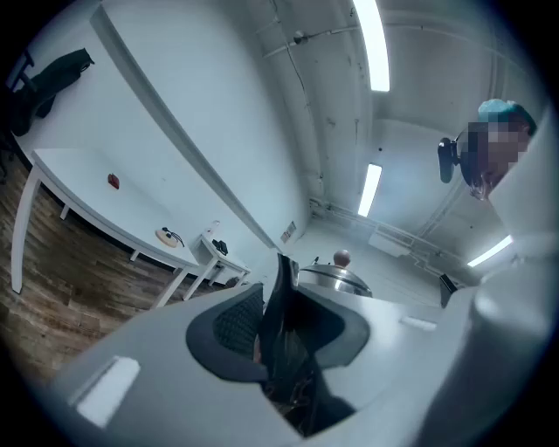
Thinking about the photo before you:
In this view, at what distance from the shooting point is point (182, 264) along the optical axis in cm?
67.4

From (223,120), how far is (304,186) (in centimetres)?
228.1

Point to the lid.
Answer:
(338, 274)

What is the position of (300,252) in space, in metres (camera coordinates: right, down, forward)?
(0.638, 0.873, 3.704)

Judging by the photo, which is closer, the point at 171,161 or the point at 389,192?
the point at 171,161

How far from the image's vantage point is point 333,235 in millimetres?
3669

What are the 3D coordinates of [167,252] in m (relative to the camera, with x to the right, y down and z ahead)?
(-0.578, 0.157, 0.555)

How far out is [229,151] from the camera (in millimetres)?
1448

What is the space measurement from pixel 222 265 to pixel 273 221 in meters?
1.32

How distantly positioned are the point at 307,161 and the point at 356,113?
1322mm

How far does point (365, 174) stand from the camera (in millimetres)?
2127

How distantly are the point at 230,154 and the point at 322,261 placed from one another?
3.21 m

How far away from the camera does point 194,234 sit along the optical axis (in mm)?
1653

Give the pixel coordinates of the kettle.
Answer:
[282,314]

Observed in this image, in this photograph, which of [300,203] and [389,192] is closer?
[389,192]

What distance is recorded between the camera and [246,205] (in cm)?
200.2

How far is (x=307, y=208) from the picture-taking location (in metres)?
3.67

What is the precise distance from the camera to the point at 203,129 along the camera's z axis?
1.12 meters

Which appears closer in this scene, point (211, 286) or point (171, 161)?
point (171, 161)
